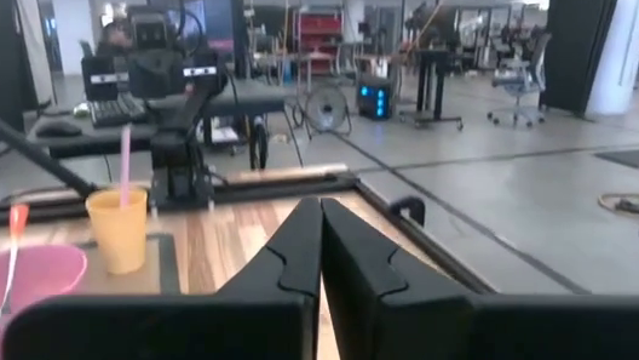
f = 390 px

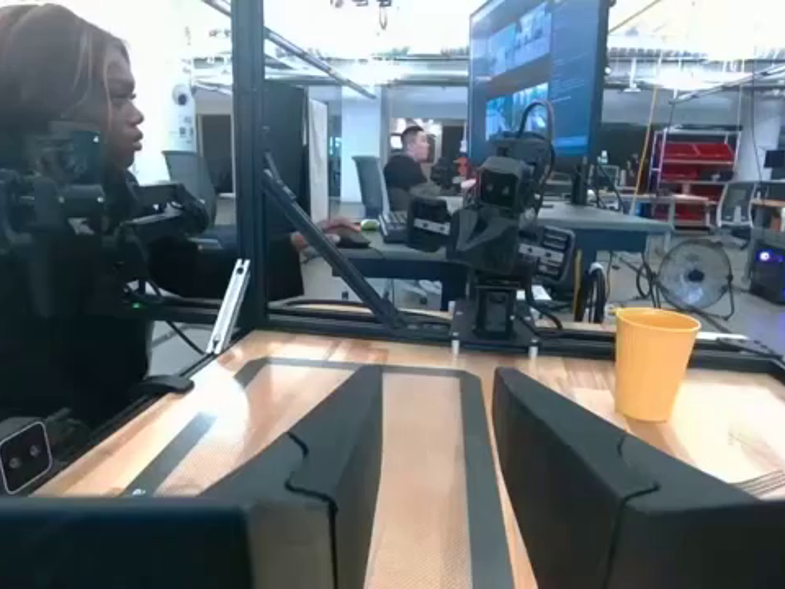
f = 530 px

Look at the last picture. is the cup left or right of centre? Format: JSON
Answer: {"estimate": "right"}
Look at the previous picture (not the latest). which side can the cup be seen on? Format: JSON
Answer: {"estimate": "left"}
